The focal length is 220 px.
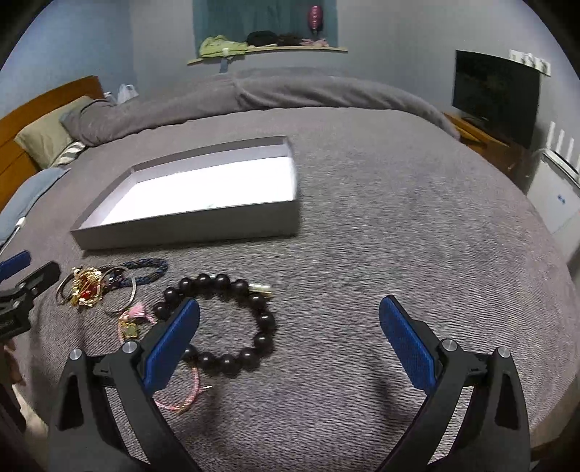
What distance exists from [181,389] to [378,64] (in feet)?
8.749

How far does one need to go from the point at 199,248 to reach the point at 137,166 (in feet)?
0.885

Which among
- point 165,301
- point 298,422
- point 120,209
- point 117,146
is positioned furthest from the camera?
point 117,146

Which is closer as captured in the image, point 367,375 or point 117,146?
point 367,375

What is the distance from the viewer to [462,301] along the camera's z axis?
0.145 meters

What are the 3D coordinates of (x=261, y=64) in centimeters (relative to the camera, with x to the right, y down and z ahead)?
(-25.1, -172.8, 172.7)

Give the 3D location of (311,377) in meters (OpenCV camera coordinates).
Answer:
(0.016, 0.090, 0.124)

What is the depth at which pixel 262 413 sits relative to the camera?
0.358ft

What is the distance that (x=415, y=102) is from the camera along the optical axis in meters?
0.599

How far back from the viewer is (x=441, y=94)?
1249mm

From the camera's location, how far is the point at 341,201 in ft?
0.771

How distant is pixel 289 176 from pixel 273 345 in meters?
0.212

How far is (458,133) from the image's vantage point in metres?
0.628

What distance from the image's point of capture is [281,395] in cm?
11.7

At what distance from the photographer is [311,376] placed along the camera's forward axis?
12.5cm

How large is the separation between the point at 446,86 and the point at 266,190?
1983mm

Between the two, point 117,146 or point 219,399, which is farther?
point 117,146

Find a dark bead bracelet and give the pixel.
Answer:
(261, 320)
